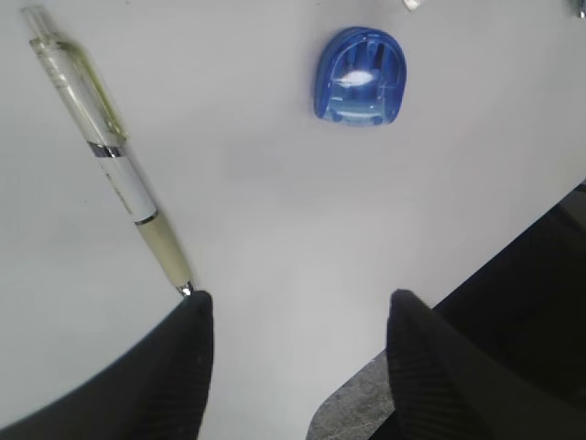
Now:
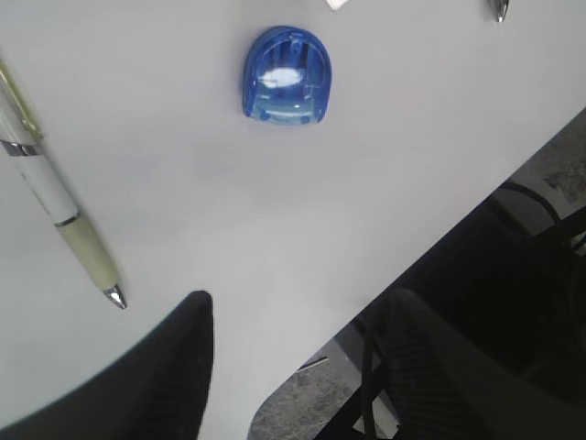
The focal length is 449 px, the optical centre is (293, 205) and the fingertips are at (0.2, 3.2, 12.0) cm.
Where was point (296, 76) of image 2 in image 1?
[370, 76]
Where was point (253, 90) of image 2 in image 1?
[327, 92]
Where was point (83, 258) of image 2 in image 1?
[159, 255]
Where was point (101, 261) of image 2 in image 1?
[175, 259]
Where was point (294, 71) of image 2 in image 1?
[368, 72]
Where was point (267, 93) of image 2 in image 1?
[340, 95]
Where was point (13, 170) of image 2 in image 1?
[98, 170]
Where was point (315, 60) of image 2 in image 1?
[390, 60]
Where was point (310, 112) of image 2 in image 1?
[382, 112]
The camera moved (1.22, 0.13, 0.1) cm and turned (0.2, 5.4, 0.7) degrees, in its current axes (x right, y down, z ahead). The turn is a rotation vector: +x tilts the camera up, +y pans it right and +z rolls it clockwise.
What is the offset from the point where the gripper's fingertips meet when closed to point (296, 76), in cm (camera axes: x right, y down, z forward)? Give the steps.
In image 1: (370, 76)
Lens distortion: small
With the camera's turn undone = (370, 76) rotated by (-0.2, -5.4, -0.7) degrees = (325, 78)
Shift in x = 325 - 296 = 29 px
Pixels from centre = 325 - 293 = 32 px
Depth = (focal length * move right - pixels from centre * move ahead) / shift = (449 * 1.22 - 32 * 0.1) / 29 = (547.78 - 3.2) / 29 = 544.58 / 29 = 18.8 cm
Right of the camera = (x - centre x) * depth / focal length = (296 - 293) * 18.8 / 449 = 0.1 cm
Down from the camera = (y - centre y) * depth / focal length = (76 - 205) * 18.8 / 449 = -5.4 cm
Offset = (right, down, depth) - fingertips = (0.1, -5.4, 18.8) - (0.2, 3.2, 12.0) = (-0.1, -8.6, 6.8) cm
If I closed now, would that point be between the fingertips? no
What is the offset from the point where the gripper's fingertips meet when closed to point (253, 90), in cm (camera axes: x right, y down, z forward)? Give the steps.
In image 1: (327, 92)
Lens distortion: small
With the camera's turn undone = (327, 92) rotated by (-0.2, -5.4, -0.7) degrees = (283, 94)
Shift in x = 283 - 253 = 30 px
Pixels from centre = 283 - 293 = -10 px
Depth = (focal length * move right - pixels from centre * move ahead) / shift = (449 * 1.22 - (-10) * 0.1) / 30 = (547.78 - (-1)) / 30 = 548.78 / 30 = 18.3 cm
Right of the camera = (x - centre x) * depth / focal length = (253 - 293) * 18.3 / 449 = -1.6 cm
Down from the camera = (y - centre y) * depth / focal length = (90 - 205) * 18.3 / 449 = -4.7 cm
Offset = (right, down, depth) - fingertips = (-1.6, -4.7, 18.3) - (0.2, 3.2, 12.0) = (-1.8, -7.9, 6.3) cm
If I closed now, would that point be between the fingertips? no
